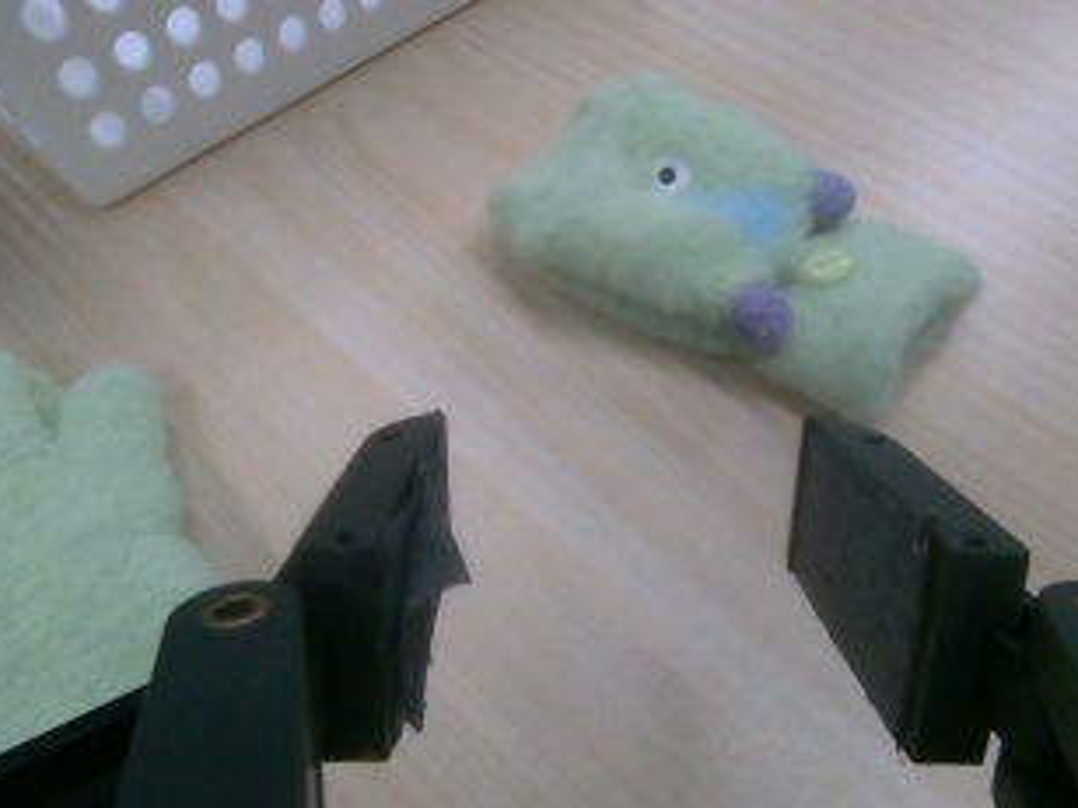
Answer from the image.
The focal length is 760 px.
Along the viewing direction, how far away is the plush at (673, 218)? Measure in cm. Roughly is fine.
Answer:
18
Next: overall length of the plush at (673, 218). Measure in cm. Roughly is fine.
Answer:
11
